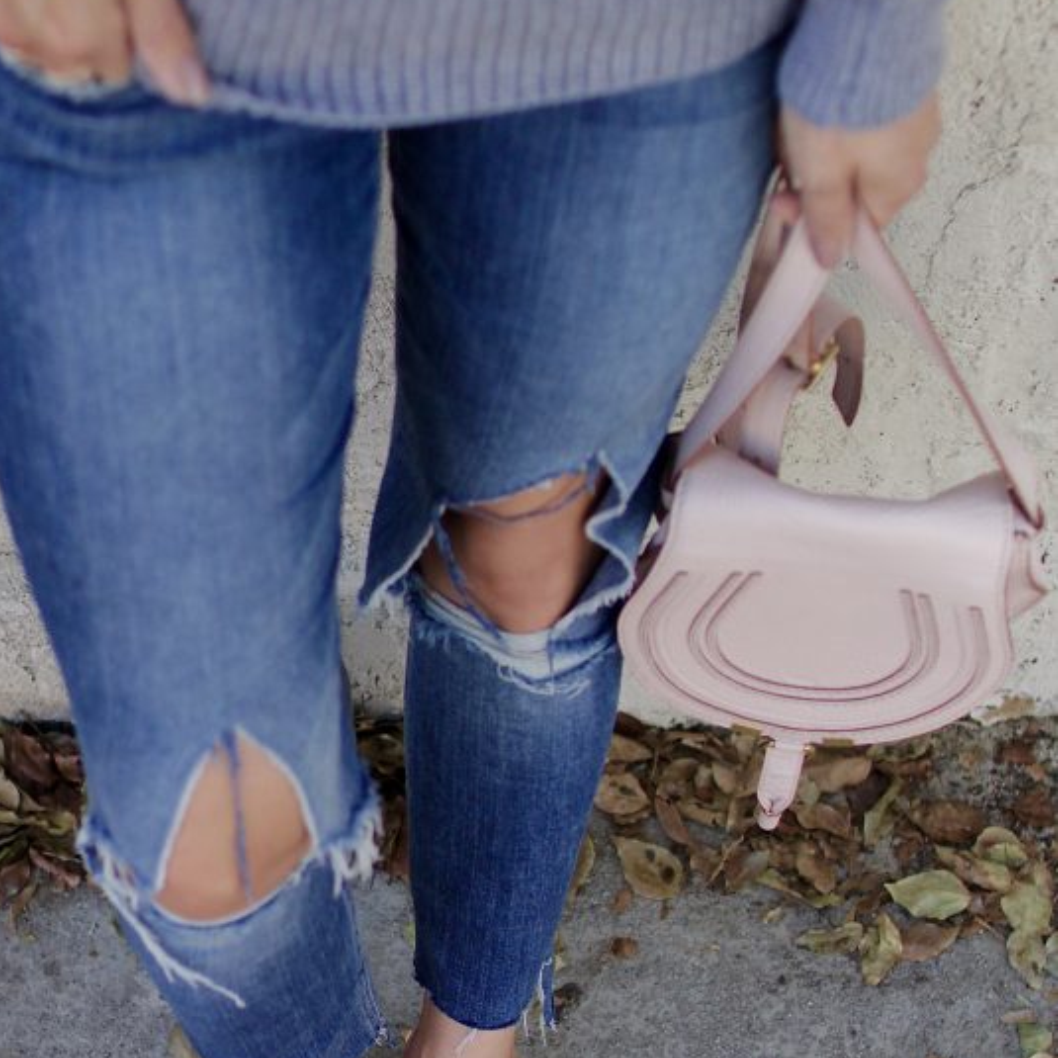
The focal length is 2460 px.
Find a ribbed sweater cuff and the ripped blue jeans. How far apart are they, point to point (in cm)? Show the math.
Ribbed sweater cuff: at (863, 58), depth ≈ 100.4 cm
Ripped blue jeans: at (238, 481), depth ≈ 106.2 cm
Offset across the image ≈ 30.8 cm
Depth offset = 106.2 − 100.4 = 5.8 cm
Distance = √(offset across the image² + depth offset²) = √(30.8² + 5.8²) = 31.3 cm
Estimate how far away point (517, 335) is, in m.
1.111
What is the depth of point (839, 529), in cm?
122.7
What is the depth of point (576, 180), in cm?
105.7
